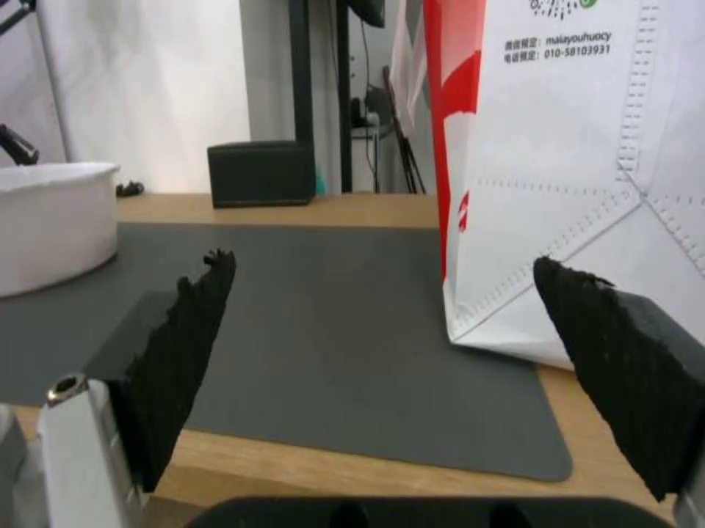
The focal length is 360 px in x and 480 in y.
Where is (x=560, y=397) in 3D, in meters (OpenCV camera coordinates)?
(0.147, 0.072, 0.256)

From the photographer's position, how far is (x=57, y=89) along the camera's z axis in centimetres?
94.1

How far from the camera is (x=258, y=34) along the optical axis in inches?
35.25

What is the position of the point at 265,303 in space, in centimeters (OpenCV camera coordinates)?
(-9.7, 3.2, 38.9)

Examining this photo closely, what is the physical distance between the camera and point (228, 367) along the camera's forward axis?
29.7 cm

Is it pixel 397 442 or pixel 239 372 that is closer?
pixel 397 442

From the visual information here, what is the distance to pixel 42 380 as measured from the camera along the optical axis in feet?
0.94

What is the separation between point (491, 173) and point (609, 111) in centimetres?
6.9

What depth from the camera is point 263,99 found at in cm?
93.1

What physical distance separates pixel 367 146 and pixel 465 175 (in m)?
2.03

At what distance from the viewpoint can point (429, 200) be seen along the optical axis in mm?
755

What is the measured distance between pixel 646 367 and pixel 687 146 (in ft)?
0.56

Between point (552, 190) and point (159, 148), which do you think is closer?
point (552, 190)

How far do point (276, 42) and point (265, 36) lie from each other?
5.2cm

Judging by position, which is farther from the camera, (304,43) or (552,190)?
(304,43)

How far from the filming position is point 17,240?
384 mm

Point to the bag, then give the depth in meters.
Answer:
[587,184], 0.218 meters

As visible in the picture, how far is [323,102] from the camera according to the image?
53.86 inches
